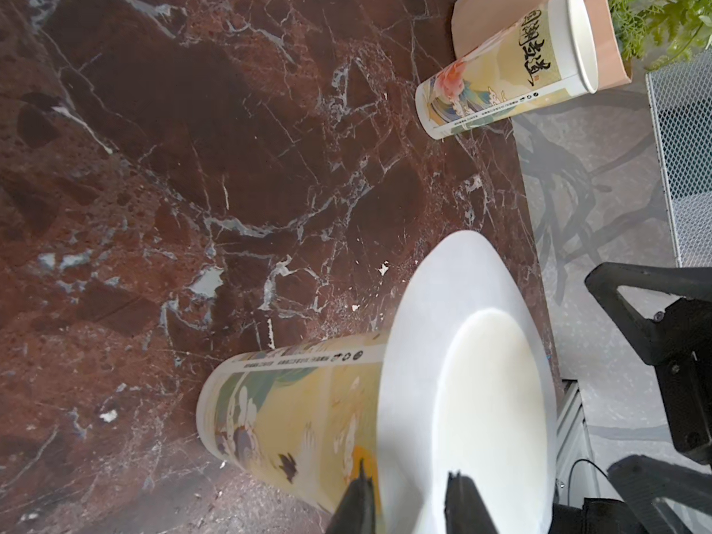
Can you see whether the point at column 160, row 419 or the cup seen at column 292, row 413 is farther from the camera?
The point at column 160, row 419
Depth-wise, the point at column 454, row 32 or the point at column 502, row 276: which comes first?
The point at column 502, row 276
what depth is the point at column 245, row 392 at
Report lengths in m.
0.194 m
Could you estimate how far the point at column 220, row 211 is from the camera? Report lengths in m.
0.258 m
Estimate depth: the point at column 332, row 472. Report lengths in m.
0.134 m
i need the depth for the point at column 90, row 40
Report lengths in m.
0.223 m
